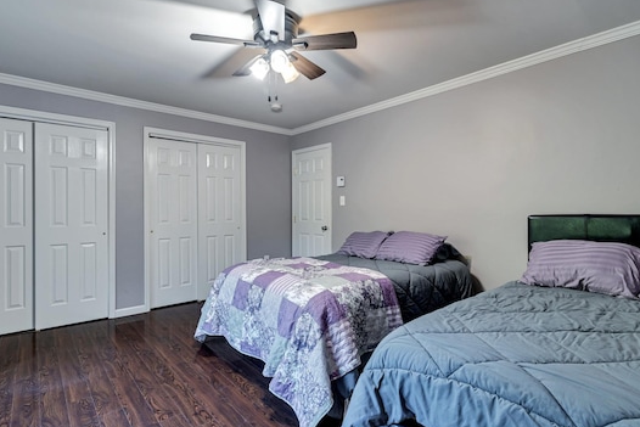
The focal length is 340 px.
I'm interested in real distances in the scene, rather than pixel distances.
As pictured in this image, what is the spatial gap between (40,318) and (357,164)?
362 centimetres

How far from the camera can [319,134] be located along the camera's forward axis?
4.62 metres

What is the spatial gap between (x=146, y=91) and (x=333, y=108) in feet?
6.64

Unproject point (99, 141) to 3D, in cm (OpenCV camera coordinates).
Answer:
(-231, -75, 345)

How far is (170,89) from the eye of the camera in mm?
3277

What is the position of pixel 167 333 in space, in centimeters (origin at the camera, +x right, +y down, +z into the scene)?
(-143, 112, 314)

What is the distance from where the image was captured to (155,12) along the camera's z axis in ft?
6.52

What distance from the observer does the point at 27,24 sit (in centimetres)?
209

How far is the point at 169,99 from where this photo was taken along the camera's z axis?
357 centimetres

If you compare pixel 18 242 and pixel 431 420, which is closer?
pixel 431 420

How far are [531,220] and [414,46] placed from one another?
1.62m

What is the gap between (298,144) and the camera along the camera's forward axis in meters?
4.96

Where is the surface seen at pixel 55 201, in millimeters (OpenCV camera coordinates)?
(-2579, -120, 3214)

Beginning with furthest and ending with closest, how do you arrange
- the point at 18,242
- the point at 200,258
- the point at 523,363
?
the point at 200,258
the point at 18,242
the point at 523,363

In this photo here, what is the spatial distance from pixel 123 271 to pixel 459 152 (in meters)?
3.66

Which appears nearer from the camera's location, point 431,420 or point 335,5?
point 431,420

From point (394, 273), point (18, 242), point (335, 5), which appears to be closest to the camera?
point (335, 5)

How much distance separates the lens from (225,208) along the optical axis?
4420 mm

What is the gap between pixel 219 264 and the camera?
14.4 ft

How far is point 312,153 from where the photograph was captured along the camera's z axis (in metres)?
4.73

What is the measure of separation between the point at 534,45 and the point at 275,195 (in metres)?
3.41

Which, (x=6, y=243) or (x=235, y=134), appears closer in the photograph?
(x=6, y=243)

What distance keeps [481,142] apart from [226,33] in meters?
2.29
